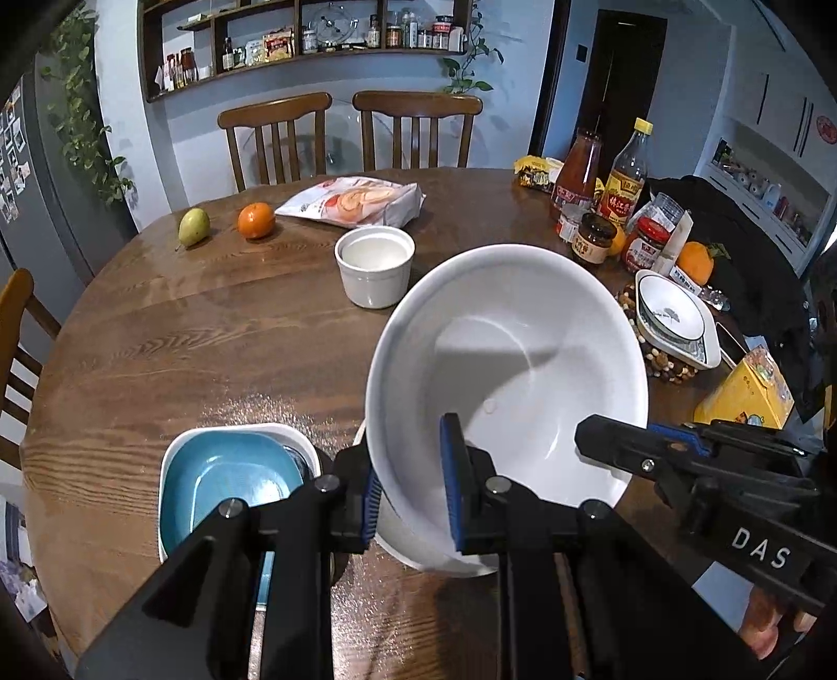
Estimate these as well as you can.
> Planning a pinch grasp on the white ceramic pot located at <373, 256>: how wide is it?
7.2 centimeters
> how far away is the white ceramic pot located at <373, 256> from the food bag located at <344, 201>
13.9 centimeters
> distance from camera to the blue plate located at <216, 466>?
21.6 centimeters
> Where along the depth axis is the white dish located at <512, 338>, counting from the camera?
15.0 centimeters
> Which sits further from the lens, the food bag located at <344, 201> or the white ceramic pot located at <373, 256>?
the food bag
